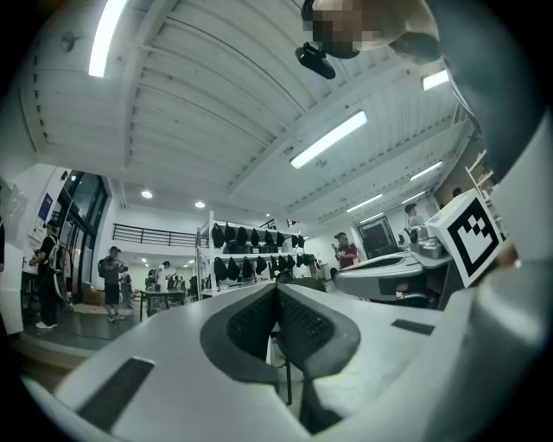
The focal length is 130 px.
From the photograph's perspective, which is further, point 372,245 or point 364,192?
point 372,245

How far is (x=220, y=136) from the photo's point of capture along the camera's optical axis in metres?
1.56

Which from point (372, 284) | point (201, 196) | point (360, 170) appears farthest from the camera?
point (360, 170)

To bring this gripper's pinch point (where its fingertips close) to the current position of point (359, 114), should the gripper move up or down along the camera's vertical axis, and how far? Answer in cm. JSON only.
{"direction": "up", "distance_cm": 135.4}

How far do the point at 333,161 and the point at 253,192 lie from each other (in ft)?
6.08

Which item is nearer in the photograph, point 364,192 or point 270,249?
point 270,249

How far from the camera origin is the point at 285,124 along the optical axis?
1595 millimetres

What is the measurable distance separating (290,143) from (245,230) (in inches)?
60.12

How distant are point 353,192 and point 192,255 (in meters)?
7.93

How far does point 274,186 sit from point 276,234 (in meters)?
1.18

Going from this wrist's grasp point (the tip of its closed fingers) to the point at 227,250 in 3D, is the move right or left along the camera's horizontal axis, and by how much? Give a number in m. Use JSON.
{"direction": "left", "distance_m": 0.682}

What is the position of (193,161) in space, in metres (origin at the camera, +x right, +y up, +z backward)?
(-1.321, 0.964, -1.805)

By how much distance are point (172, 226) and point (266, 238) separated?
6.46 m

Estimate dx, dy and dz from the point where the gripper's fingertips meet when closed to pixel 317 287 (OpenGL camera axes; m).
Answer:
(0.233, -0.332, -0.574)

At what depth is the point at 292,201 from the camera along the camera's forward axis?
12.160ft

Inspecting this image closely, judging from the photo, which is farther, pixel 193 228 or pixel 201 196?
pixel 193 228

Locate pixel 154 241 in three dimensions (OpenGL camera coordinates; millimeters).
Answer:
(-6080, -1052, -5105)

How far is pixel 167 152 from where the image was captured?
1.49 metres

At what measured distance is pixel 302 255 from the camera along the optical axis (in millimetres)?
2643

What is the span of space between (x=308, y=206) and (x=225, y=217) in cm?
348.4

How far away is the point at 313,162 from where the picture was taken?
2395 mm

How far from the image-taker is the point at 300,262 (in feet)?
8.10

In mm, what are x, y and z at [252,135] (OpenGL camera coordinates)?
(-327, 1224, -1658)

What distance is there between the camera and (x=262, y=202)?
11.042 feet

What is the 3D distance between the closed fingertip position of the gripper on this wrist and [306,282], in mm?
681

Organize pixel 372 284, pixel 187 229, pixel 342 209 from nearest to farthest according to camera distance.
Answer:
1. pixel 372 284
2. pixel 342 209
3. pixel 187 229

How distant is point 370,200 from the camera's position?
3787mm
